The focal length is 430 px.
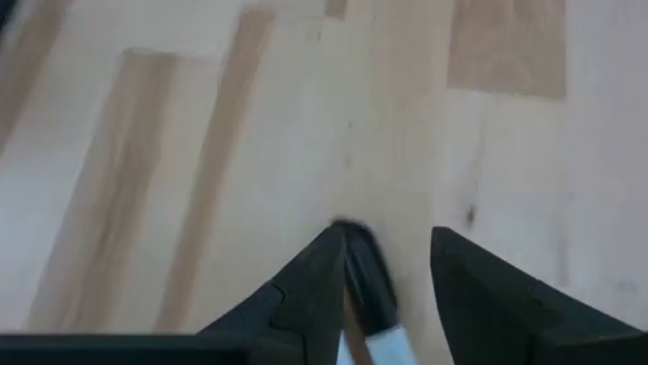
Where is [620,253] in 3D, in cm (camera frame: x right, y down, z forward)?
(10.1, 2.4, 14.1)

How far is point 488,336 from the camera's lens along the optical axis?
7.1 centimetres

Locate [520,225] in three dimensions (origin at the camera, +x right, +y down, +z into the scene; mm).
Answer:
(69, 15, 147)

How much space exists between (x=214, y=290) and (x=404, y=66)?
10.9 cm

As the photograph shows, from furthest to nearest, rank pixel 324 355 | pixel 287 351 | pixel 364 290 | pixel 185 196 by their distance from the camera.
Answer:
1. pixel 185 196
2. pixel 364 290
3. pixel 324 355
4. pixel 287 351

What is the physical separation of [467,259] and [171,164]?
0.388ft

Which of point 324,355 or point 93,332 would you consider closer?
point 324,355

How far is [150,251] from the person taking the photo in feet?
0.503

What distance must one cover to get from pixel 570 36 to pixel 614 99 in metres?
0.031

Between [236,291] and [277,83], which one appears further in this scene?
[277,83]

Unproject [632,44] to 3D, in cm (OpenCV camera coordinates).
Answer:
(12.4, -5.6, 16.3)

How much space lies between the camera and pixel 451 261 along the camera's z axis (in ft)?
0.281

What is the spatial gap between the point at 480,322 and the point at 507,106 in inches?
4.31

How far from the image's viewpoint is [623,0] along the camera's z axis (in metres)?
0.169

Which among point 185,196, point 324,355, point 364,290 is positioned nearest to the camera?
point 324,355

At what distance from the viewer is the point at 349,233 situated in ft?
0.481

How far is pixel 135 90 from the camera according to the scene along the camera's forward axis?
17.3cm

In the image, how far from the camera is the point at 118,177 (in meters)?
0.162

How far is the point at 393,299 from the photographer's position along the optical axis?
0.138 meters

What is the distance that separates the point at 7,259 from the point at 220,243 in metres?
0.076

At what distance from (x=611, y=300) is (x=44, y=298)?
191 millimetres

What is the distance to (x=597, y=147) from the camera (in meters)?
0.152
